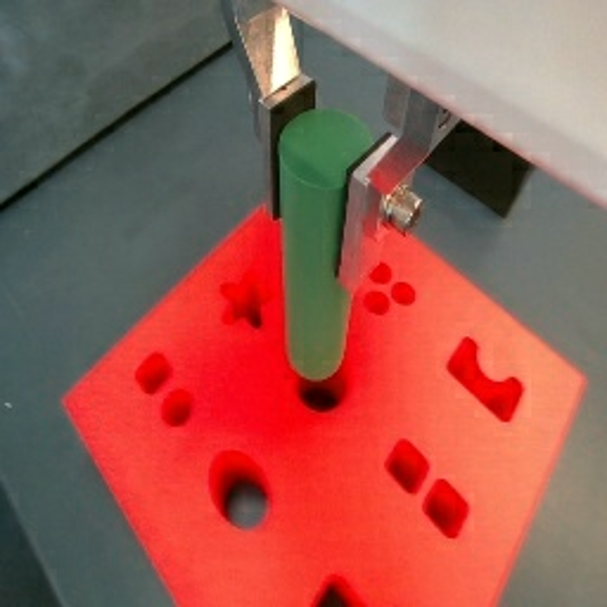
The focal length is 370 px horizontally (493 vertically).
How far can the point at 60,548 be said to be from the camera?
23.2 cm

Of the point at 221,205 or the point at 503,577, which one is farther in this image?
the point at 221,205

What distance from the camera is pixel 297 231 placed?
0.429 ft

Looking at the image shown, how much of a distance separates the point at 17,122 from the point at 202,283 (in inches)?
10.20

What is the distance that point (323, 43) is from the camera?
485 millimetres

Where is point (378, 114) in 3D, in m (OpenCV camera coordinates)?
(0.093, -0.163, 0.420)

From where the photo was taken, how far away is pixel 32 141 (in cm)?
36.5

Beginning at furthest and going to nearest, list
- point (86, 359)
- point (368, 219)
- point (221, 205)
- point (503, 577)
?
point (221, 205) → point (86, 359) → point (503, 577) → point (368, 219)

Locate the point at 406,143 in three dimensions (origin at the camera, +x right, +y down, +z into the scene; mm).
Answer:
(32, -36, 108)

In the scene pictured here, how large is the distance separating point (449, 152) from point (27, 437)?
0.399 metres

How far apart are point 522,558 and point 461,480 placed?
0.074 m

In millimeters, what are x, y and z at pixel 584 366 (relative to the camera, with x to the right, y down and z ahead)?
(224, 35, 286)

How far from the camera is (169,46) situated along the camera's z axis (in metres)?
0.432

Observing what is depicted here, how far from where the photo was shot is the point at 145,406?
0.723 feet

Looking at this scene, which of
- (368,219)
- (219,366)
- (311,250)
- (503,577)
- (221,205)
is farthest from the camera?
(221,205)

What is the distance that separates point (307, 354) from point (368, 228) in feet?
0.243

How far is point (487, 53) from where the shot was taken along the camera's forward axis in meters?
0.064

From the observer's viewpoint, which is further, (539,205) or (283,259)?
(539,205)

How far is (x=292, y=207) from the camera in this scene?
0.414 feet

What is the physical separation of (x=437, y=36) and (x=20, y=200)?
0.424 m

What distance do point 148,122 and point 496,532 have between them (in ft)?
1.405

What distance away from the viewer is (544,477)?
20.2cm

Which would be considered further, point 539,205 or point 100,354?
point 539,205
